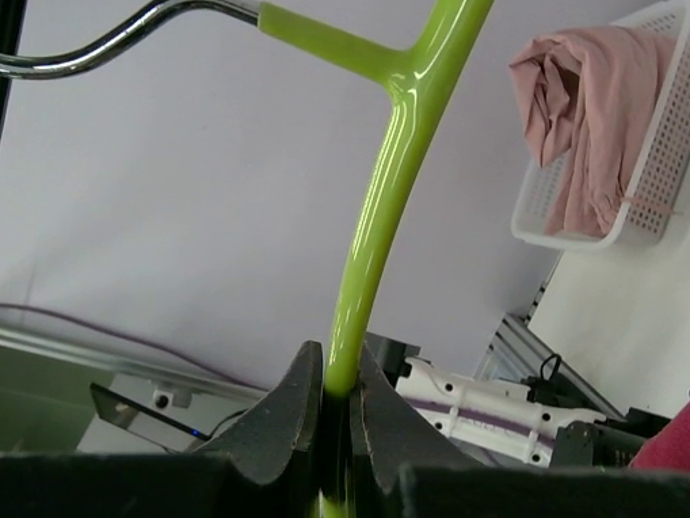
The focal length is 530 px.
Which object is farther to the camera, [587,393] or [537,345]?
[537,345]

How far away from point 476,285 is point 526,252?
0.11 metres

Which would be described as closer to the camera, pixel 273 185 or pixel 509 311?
pixel 273 185

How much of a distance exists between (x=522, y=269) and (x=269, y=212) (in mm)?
497

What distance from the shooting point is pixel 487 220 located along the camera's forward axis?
98.3 cm

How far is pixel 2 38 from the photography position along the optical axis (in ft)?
8.46

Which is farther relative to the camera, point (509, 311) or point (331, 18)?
point (509, 311)

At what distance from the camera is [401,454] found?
0.07m

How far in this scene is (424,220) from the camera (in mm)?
965

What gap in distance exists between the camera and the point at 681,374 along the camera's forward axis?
0.64 metres

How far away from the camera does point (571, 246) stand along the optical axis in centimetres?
75.0

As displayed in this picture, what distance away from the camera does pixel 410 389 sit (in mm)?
483

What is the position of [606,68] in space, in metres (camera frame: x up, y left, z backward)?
(0.227, -0.312, -0.630)

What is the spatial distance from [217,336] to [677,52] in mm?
827

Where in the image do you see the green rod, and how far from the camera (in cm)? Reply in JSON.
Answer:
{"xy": [385, 200], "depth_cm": 8.8}

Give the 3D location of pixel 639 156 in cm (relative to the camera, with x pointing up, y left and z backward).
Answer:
(13.0, -37.5, -66.9)

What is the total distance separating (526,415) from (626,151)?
1.327 feet

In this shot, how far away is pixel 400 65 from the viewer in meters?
0.08
